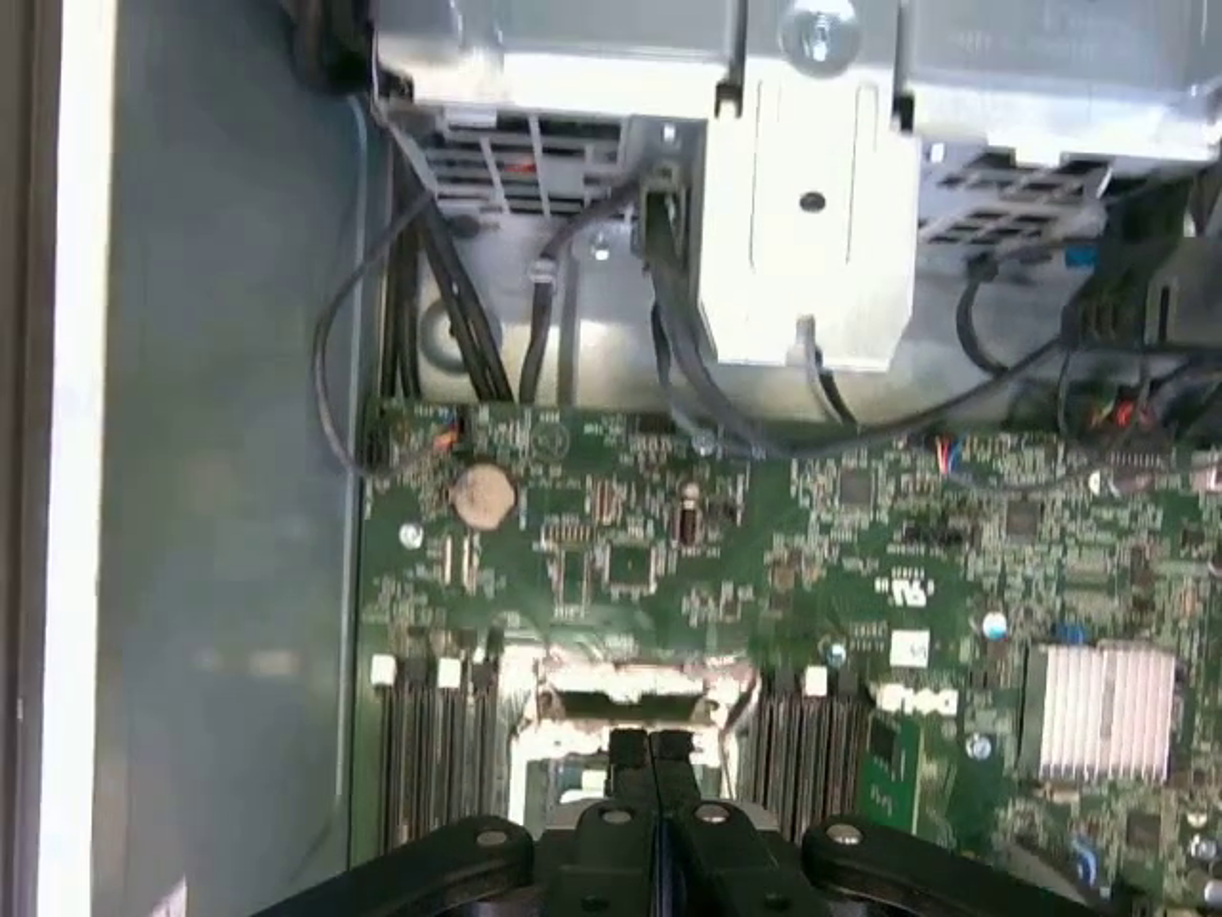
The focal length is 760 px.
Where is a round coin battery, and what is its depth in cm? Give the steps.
Position in the image: (484, 493)
Opposite edges: (462, 519), (506, 475)
Size in pixels = sqrt((506 - 462)**2 + (519 - 475)**2) = 62 px
Actual size ~ 2.0 cm
Depth = focal length * actual size / size in pixels = 760 * 2.0 / 62 = 24.5 cm
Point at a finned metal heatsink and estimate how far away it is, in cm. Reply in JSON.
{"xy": [1100, 711], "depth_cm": 25.0}
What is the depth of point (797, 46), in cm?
16.5
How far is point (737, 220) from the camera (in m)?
0.166
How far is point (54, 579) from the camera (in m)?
0.098
